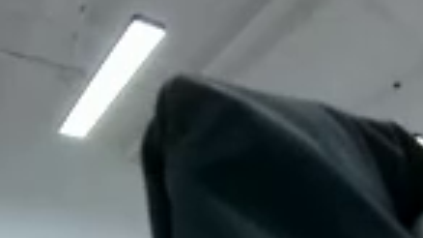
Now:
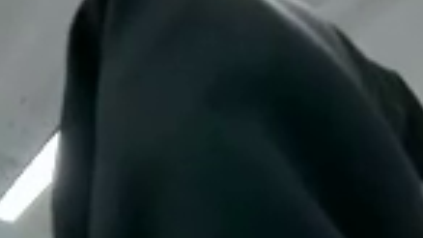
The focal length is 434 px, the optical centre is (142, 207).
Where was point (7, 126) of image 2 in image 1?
[70, 38]
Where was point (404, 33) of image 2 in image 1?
out of view
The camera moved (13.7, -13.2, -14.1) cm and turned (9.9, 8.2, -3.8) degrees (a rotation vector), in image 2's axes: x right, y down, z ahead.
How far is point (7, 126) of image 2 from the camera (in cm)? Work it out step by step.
Match in image 1: (70, 38)
Lens distortion: too large to triangulate
Depth by eye ~ 349.8 cm
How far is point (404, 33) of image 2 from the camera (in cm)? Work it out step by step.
Match in image 1: out of view, so can't triangulate
Depth by eye ~ 259.7 cm
